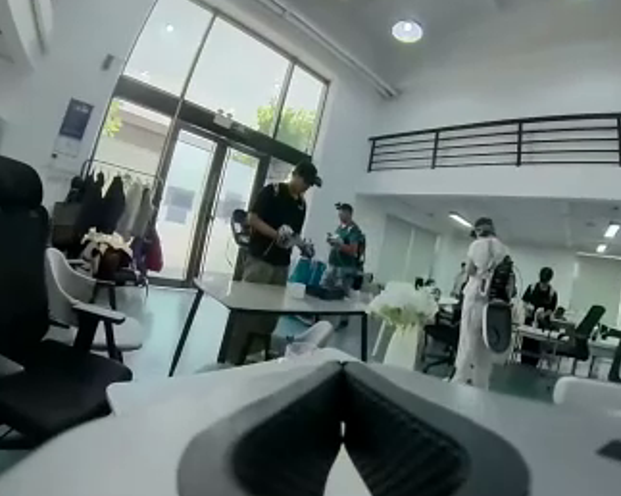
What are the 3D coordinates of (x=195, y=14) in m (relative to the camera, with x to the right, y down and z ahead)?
(-1.805, -3.438, 3.420)

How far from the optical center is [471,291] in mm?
2284

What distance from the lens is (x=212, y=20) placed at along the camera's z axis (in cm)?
358.5

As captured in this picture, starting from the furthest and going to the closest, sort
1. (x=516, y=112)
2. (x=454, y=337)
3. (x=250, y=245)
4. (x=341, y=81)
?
(x=341, y=81) > (x=516, y=112) > (x=454, y=337) > (x=250, y=245)

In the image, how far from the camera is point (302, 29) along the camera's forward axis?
399.8 centimetres

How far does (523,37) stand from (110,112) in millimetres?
6391

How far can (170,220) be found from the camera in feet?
12.71

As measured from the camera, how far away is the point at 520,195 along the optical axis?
11.185ft

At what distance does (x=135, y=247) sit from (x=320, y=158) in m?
3.21

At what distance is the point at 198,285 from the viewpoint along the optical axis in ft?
5.43

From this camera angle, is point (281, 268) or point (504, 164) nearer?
point (281, 268)

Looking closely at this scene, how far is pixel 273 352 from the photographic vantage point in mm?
1332

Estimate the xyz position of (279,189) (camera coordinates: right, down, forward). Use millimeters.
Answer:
(-237, -443, 2168)

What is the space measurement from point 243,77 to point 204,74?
636 millimetres

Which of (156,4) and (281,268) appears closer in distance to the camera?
(281,268)

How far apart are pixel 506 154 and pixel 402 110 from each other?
2279mm

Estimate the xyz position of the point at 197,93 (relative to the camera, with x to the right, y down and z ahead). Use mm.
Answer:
(-1677, -2201, 3728)

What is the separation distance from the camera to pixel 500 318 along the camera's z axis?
6.946 ft

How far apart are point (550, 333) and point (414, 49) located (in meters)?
5.59

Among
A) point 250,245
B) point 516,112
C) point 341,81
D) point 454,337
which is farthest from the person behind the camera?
point 341,81

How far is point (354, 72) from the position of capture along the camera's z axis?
506.4 cm

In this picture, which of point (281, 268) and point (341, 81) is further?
point (341, 81)

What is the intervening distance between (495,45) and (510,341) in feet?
15.94
